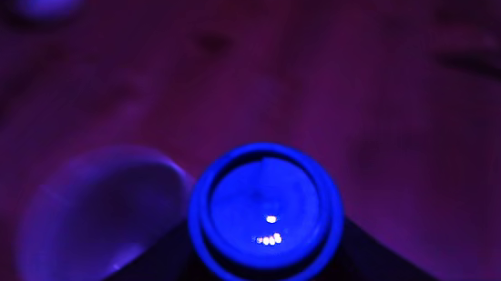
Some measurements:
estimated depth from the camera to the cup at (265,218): 0.087 m
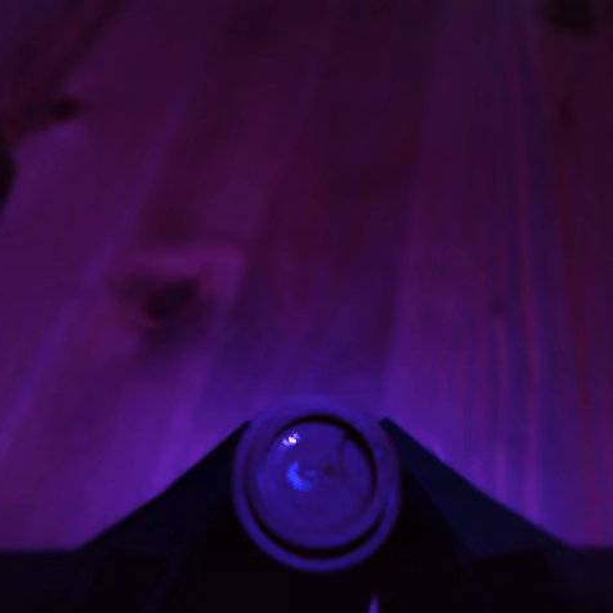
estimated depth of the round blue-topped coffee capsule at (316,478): 0.095 m
